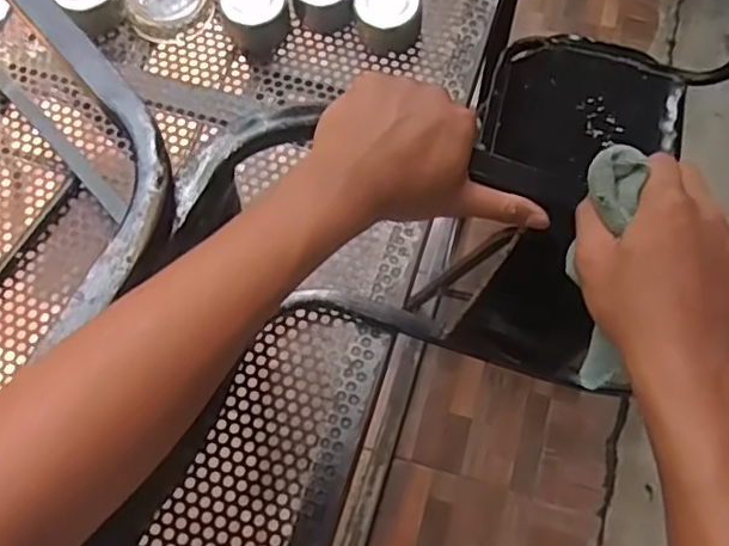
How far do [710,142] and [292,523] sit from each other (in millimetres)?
1505

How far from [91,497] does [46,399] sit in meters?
0.044

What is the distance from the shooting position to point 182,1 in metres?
0.911

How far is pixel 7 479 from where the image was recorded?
10.50 inches

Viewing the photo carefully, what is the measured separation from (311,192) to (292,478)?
0.390 metres

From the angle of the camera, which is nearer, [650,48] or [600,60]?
[600,60]

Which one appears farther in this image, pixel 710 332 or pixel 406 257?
pixel 406 257

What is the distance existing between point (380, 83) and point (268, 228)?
0.121 m

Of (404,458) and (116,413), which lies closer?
(116,413)

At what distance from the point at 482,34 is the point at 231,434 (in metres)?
0.563

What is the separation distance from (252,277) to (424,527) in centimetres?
114.5

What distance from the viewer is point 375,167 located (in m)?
0.398

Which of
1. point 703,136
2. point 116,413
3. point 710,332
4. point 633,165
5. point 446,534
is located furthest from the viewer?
point 703,136

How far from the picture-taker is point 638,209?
0.366 meters

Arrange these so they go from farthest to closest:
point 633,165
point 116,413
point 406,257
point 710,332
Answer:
point 406,257 → point 633,165 → point 710,332 → point 116,413

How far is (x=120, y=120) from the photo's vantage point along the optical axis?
1.286 ft

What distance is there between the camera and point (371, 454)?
53.79 inches

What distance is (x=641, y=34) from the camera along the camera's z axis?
5.809 ft

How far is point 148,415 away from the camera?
1.002ft

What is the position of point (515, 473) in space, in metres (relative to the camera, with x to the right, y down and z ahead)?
(0.302, 0.400, 1.407)

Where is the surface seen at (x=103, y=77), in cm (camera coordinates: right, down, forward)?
(-14.3, -10.8, 39.2)

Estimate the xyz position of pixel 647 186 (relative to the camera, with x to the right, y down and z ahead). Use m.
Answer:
(0.150, -0.046, 0.370)

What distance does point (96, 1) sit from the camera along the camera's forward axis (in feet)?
2.916
